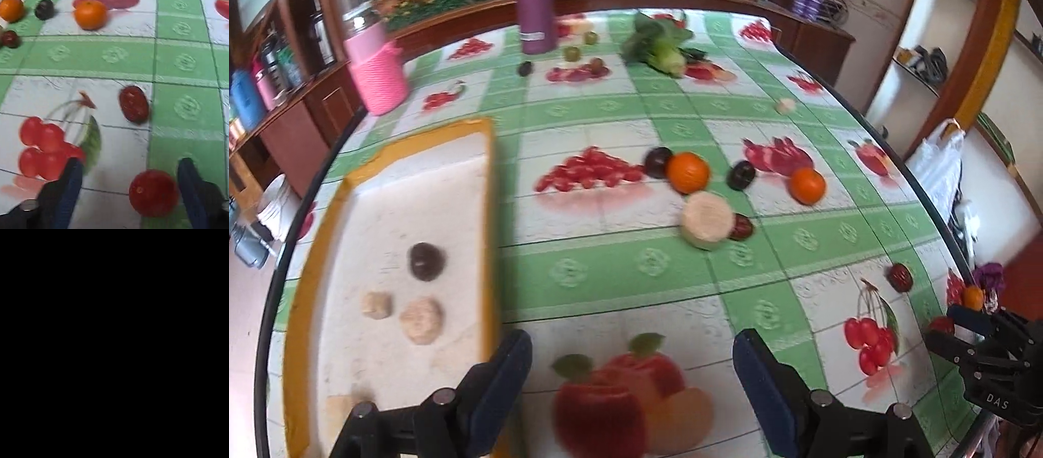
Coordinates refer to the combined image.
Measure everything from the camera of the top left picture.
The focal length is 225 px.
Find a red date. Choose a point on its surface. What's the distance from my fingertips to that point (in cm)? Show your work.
Where the fingertips would meet: at (129, 165), depth ≈ 12.9 cm
Red date: at (134, 103), depth ≈ 16.0 cm
Ahead = object depth − fingertip depth = 16.0 − 12.9 = 3.1 cm
Right of the fingertips ≈ 0.4 cm
Down from the fingertips ≈ -3.7 cm
Total distance = √(ahead² + right² + down²) = √(3.1² + 0.4² + (-3.7)²) = 4.8 cm
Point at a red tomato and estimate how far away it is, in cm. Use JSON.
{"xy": [153, 192], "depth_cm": 11.8}
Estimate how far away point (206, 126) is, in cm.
16.4
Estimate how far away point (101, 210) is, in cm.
13.5
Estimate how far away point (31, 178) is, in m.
0.148
